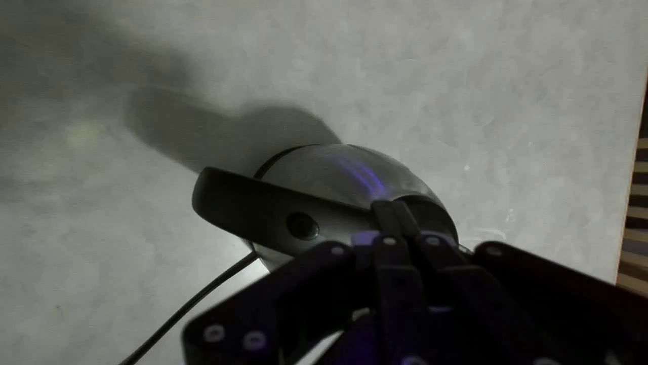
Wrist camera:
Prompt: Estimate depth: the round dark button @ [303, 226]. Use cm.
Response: 21.2 cm

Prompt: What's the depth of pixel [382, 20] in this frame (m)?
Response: 0.469 m

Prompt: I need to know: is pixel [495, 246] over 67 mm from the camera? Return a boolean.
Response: True

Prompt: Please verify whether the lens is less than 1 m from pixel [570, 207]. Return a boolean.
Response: True

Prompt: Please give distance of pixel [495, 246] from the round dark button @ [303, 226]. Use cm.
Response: 11.4 cm

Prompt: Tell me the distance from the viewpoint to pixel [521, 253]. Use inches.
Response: 4.7 in

